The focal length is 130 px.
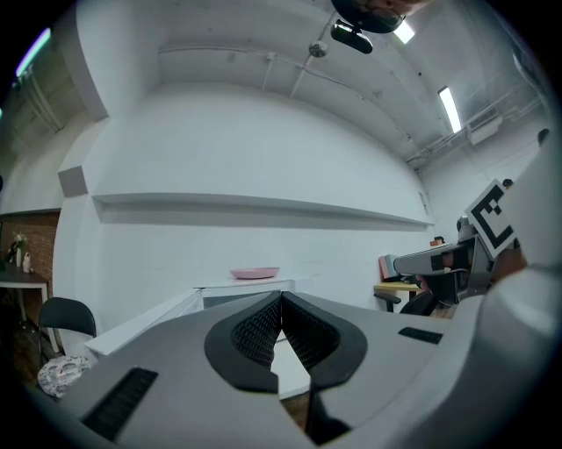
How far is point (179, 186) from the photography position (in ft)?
2.19

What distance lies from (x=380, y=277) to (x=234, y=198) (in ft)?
5.45

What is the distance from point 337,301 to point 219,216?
1149mm

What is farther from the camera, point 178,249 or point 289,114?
point 289,114

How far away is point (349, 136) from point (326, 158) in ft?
2.87

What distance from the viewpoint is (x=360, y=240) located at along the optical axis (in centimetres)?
122.5

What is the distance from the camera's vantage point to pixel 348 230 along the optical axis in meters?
1.20

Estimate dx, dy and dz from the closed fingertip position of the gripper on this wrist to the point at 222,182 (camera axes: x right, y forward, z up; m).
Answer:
(-0.361, 0.650, 0.311)

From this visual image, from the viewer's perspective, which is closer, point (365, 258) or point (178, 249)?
point (178, 249)

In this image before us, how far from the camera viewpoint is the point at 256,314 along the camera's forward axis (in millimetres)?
73

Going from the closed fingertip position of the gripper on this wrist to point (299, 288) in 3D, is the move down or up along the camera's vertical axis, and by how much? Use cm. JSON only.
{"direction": "down", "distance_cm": 19.8}

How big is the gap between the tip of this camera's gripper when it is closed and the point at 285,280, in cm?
42.9

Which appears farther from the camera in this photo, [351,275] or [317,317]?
[351,275]

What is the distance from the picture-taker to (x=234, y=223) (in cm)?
87.8

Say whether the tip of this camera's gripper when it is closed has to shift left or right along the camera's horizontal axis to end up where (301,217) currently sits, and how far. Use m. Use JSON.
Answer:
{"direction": "right", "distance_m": 0.169}

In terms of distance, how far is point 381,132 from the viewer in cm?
179.9

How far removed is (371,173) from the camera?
4.620ft

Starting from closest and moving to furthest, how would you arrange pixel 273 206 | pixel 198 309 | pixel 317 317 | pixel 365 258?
1. pixel 317 317
2. pixel 198 309
3. pixel 273 206
4. pixel 365 258

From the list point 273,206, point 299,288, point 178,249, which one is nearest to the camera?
point 299,288

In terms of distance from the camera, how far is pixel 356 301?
1035mm

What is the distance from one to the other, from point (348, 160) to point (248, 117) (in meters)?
1.12

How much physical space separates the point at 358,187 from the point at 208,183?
1.34 m

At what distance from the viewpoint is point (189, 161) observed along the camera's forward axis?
2.371 ft

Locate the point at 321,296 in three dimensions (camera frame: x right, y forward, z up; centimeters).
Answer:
(33.0, 94.0, -57.2)

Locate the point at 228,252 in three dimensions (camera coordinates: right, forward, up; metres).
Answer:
(-0.332, 0.819, -0.181)

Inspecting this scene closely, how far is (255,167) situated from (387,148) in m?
2.85

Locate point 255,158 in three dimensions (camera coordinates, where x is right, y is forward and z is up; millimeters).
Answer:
(-173, 891, 481)
